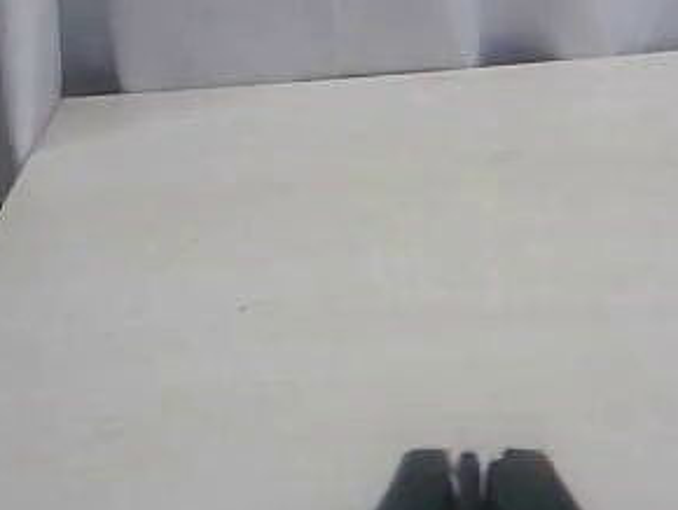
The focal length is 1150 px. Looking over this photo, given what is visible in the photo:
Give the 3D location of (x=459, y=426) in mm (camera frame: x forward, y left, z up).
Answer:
(408, -43, -62)

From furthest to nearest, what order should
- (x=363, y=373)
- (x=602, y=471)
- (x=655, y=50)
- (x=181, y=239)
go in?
(x=655, y=50), (x=181, y=239), (x=363, y=373), (x=602, y=471)

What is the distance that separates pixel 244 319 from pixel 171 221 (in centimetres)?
10.2

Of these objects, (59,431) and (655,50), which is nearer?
(59,431)

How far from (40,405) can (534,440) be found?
0.628ft

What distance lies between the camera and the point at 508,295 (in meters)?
0.473

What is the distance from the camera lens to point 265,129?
0.646m

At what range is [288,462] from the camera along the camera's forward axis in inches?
16.10

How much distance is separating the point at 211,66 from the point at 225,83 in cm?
1.2

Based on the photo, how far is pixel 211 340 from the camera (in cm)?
48.2

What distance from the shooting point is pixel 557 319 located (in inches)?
17.88

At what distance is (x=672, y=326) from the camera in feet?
1.432

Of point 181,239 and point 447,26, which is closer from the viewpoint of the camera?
point 181,239

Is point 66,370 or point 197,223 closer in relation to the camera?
point 66,370

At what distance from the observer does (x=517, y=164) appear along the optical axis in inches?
22.48

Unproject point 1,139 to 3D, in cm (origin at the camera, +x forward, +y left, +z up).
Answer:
(66.8, 18.3, 6.3)

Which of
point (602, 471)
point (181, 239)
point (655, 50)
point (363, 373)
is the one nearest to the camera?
point (602, 471)

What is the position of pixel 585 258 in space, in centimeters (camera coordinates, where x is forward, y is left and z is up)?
(48.9, -10.6, -0.1)

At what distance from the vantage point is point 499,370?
0.430 metres

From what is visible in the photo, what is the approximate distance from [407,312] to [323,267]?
57 millimetres

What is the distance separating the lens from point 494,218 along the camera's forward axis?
529mm

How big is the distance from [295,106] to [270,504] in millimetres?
322

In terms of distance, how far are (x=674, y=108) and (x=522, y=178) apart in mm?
105
